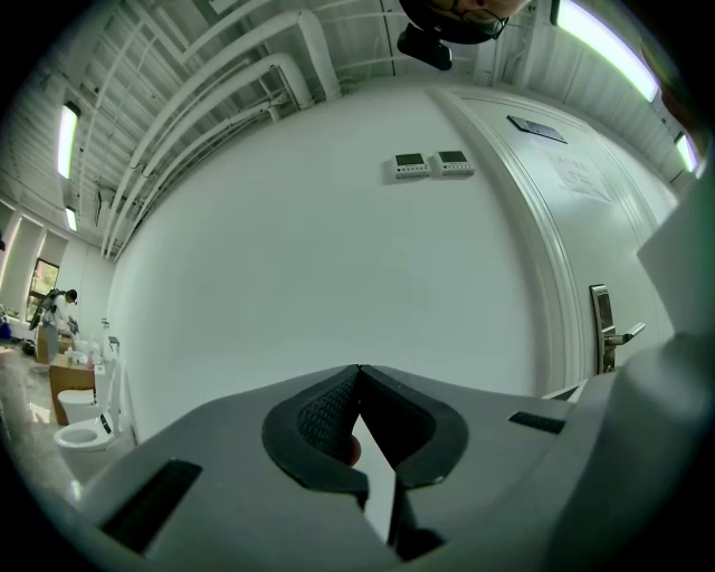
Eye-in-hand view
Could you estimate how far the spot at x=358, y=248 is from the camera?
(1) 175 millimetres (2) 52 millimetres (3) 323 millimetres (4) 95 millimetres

(3)

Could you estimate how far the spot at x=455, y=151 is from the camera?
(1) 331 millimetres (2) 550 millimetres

(1)

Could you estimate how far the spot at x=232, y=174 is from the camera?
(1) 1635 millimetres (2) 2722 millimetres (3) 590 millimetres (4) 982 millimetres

(3)

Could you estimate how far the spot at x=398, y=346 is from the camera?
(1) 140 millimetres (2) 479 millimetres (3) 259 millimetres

(3)

